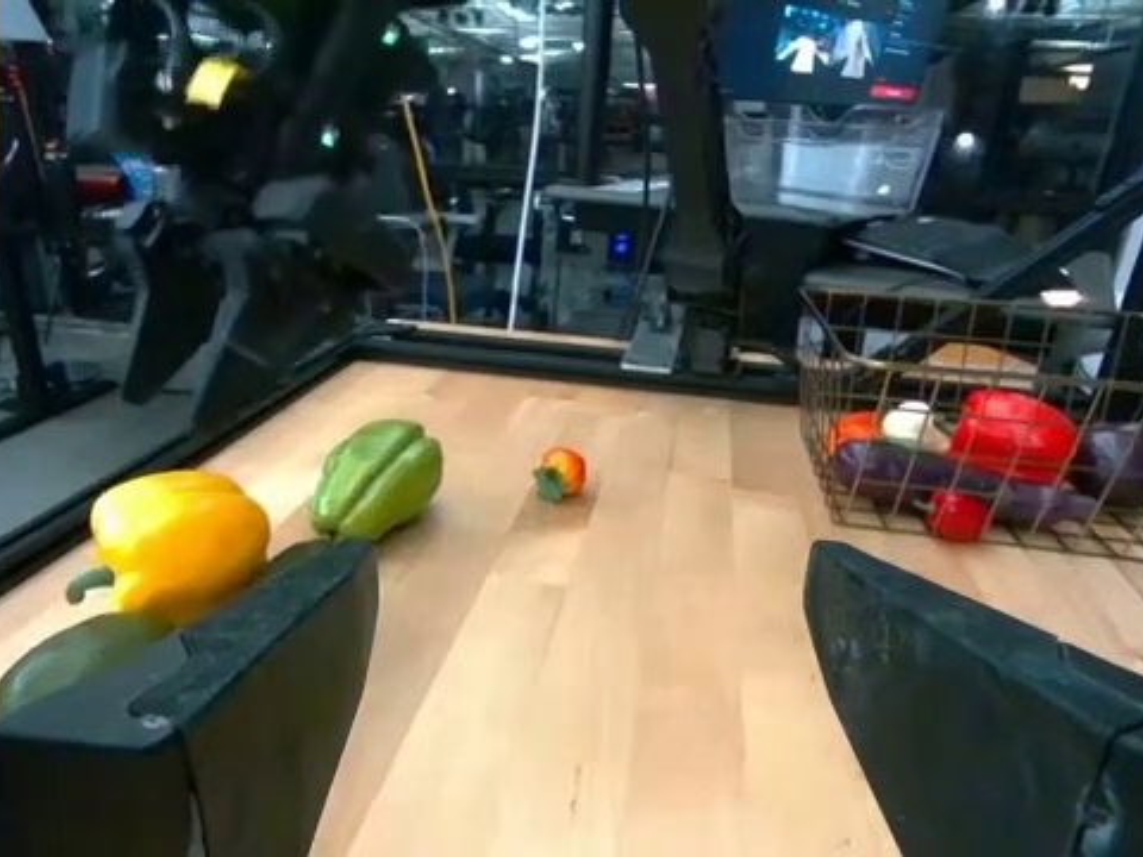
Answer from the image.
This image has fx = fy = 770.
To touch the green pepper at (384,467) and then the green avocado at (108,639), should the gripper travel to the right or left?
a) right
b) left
b)
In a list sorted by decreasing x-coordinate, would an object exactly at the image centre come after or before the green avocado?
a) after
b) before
b)
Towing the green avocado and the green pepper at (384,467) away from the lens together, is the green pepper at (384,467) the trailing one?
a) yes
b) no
b)
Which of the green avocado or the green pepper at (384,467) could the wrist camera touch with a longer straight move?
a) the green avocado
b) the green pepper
b)
